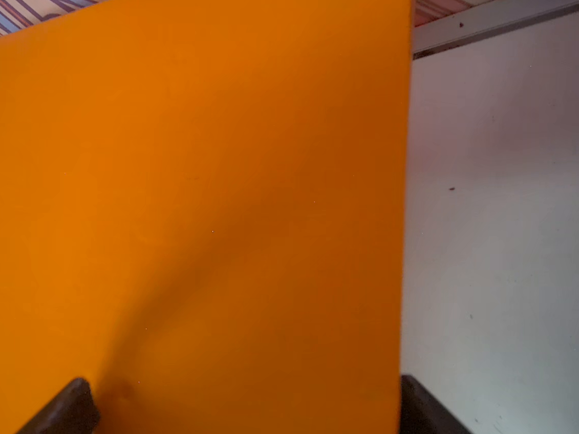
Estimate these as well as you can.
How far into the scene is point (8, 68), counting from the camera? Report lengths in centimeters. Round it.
Approx. 18 cm.
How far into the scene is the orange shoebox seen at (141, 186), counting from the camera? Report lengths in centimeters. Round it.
Approx. 11 cm.
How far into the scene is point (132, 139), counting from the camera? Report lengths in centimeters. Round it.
Approx. 12 cm.
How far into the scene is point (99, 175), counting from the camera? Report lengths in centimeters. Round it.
Approx. 12 cm.
